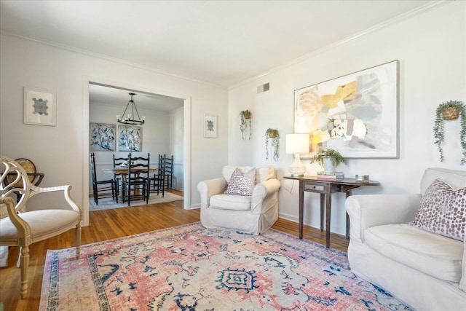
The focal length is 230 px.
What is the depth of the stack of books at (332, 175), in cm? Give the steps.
Edges: (316, 174), (344, 176)
Physical size ≈ 32.4 cm
Size in pixels = sqrt((344 - 316)^2 + (176 - 174)^2) = 28 px
Distance from the camera = focal length * physical size / size in pixels = 230 * 32.4 / 28 = 266.1 cm
